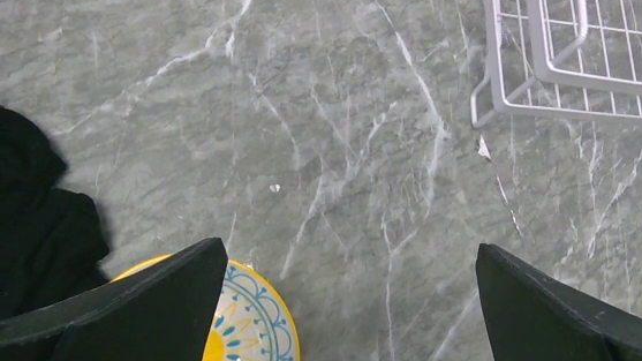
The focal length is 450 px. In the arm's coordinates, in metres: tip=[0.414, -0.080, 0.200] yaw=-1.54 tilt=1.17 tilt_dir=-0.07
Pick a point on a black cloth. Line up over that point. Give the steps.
Black cloth: at (52, 234)
Going straight down, the gripper lands at: (301, 292)
Gap right in the image ≈ -0.154 m
Gap up in the image ≈ 0.027 m
Image right, in the arm's axes = (cos(yaw), sin(yaw)) = (cos(-1.54), sin(-1.54)) = (0.031, -1.000)
Image up, in the arm's axes = (-sin(yaw), cos(yaw)) = (1.000, 0.031)
Move = gap right × image right + gap up × image up = -0.154 × (0.031, -1.000) + 0.027 × (1.000, 0.031) = (0.022, 0.155) m
New position = tip + move = (0.414, -0.080) + (0.022, 0.155) = (0.436, 0.075) m
Distance to move = √(0.022² + 0.155²) = 0.157 m
Lined up before the move (within 0.02 m)? 0.157 ≥ 0.02, so no
